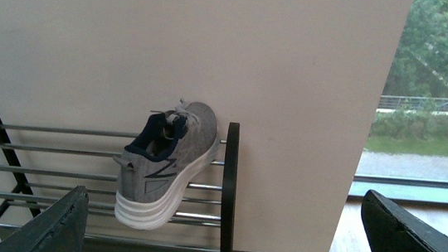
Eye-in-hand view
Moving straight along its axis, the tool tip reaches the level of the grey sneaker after twenty-eight centimetres.
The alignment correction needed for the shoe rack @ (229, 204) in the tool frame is three centimetres to the right and twenty-four centimetres down.
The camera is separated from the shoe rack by forty-four centimetres.
